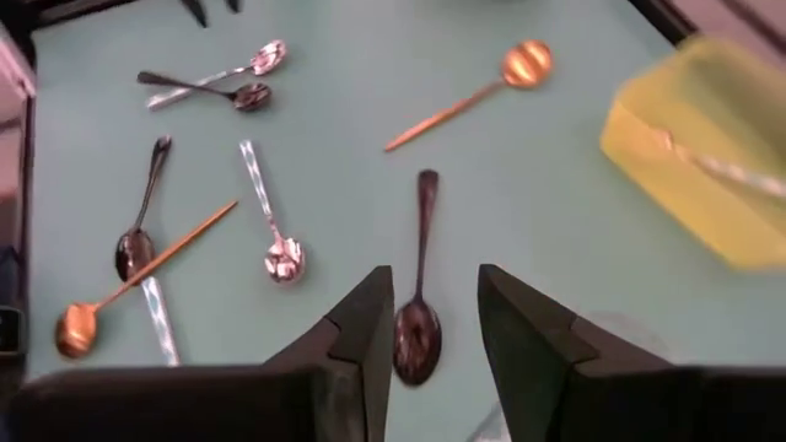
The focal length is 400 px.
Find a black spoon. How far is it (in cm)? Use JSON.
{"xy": [419, 330], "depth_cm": 32.7}
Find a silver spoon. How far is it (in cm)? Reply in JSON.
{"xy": [285, 258], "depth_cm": 36.3}
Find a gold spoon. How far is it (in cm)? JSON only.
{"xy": [528, 57], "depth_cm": 41.9}
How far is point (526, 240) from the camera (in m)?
0.365
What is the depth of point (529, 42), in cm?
42.2
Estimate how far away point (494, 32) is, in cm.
47.1
